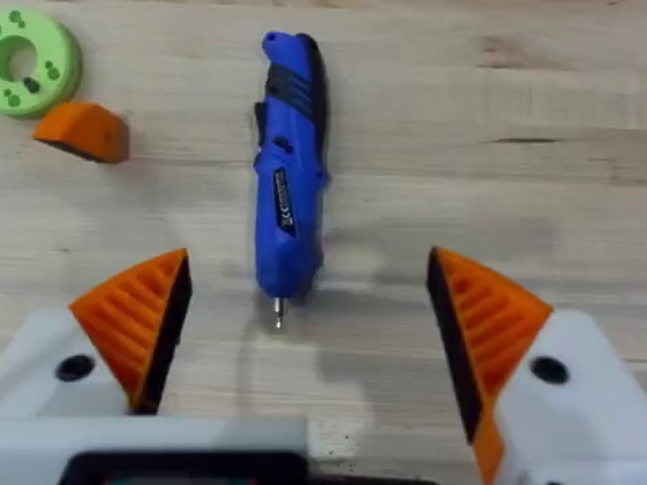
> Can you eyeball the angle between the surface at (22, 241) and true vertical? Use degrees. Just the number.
90
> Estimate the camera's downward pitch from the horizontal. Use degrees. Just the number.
89
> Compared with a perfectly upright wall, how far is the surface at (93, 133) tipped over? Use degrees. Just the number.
5
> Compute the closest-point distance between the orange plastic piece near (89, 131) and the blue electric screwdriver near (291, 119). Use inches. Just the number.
4
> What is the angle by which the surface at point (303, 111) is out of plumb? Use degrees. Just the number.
77
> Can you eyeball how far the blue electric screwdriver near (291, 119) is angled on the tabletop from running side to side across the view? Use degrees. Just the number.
90
